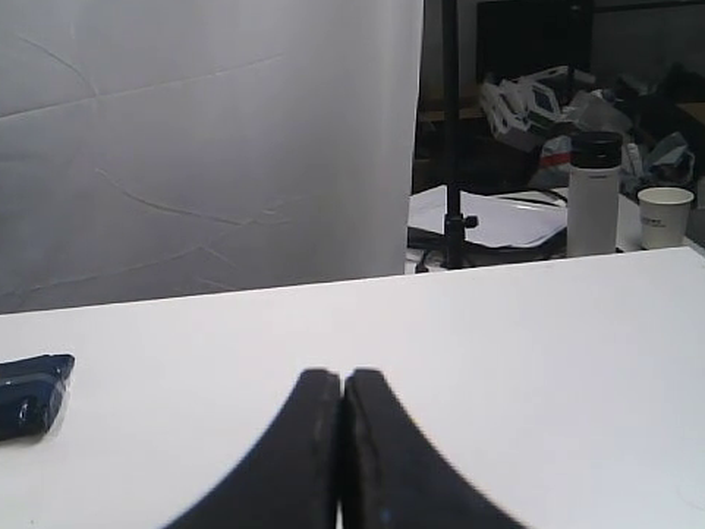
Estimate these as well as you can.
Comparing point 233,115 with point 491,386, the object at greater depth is point 233,115.
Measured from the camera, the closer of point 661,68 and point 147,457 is point 147,457.
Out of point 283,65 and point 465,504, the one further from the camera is point 283,65.
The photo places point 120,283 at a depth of 110.4 centimetres.
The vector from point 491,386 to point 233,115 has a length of 63.5 centimetres.
